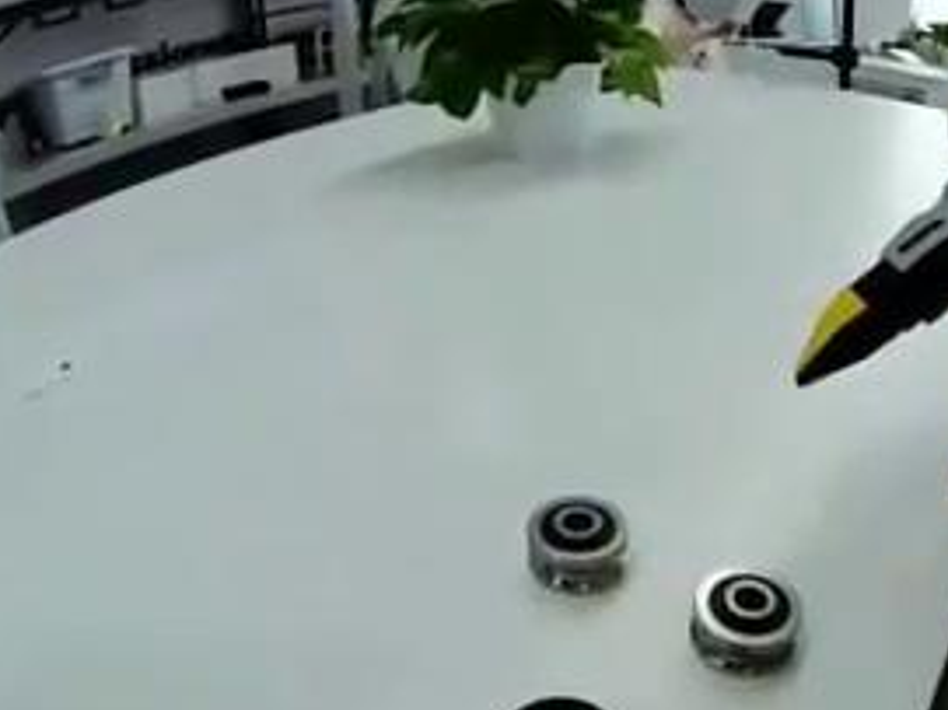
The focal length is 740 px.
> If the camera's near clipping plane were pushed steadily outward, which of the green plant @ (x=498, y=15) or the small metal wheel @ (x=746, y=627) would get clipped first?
the small metal wheel
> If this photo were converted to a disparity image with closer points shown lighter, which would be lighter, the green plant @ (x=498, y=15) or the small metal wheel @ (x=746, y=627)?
the small metal wheel
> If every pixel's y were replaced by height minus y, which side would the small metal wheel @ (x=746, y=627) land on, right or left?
right
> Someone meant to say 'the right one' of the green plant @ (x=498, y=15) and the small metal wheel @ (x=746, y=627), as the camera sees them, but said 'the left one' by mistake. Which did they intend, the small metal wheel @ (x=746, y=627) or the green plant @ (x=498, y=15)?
the small metal wheel
